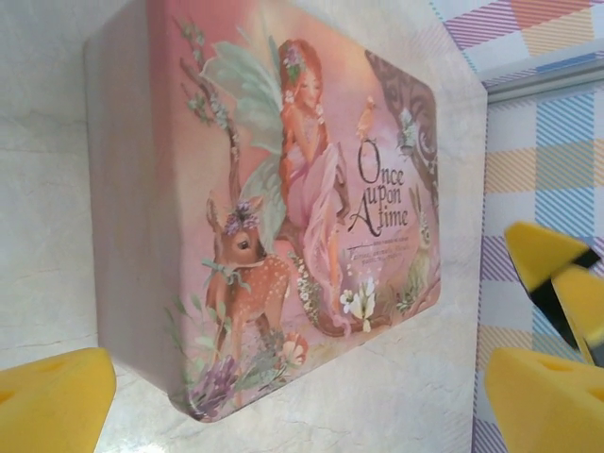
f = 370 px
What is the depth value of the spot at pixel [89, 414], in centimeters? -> The depth is 8.3 centimeters.
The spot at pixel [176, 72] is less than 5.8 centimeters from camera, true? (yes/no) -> no
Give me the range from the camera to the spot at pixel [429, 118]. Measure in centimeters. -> Estimated at 29.4 centimeters.
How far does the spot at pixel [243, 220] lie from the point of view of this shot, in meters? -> 0.151 meters or so.
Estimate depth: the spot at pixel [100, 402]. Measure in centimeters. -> It's about 8.8 centimeters away.
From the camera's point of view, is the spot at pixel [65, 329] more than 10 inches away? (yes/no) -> no
